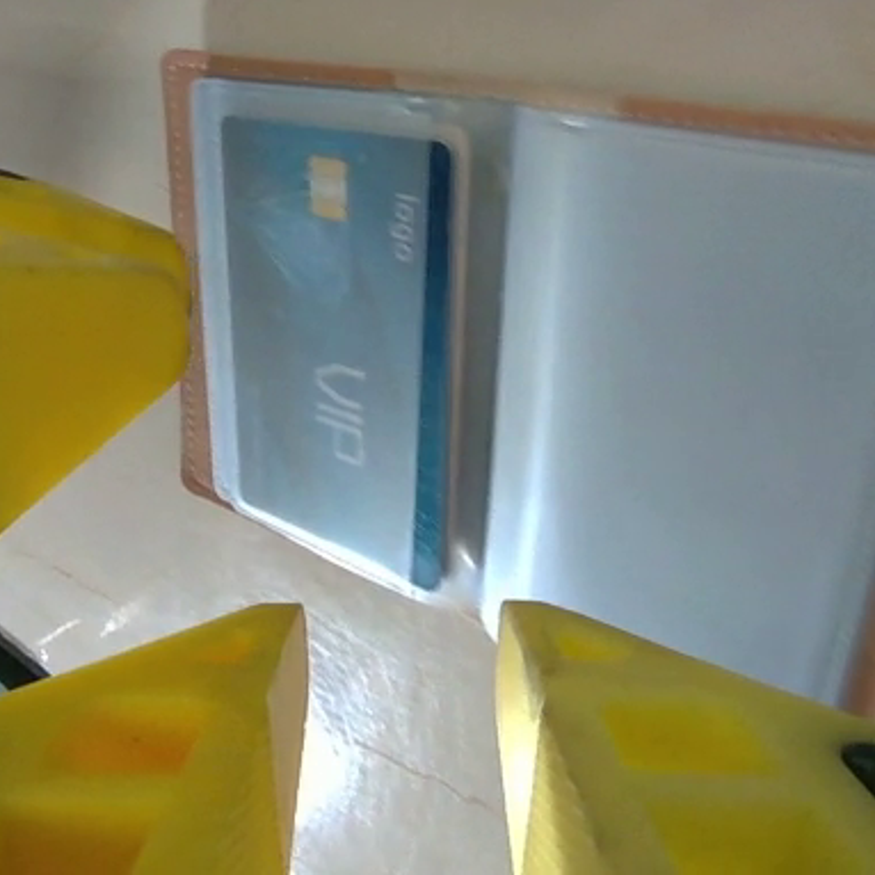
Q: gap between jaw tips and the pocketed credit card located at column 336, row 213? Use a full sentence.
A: The Euclidean distance from the gripper fingertips to the pocketed credit card located at column 336, row 213 is 0.087 metres.
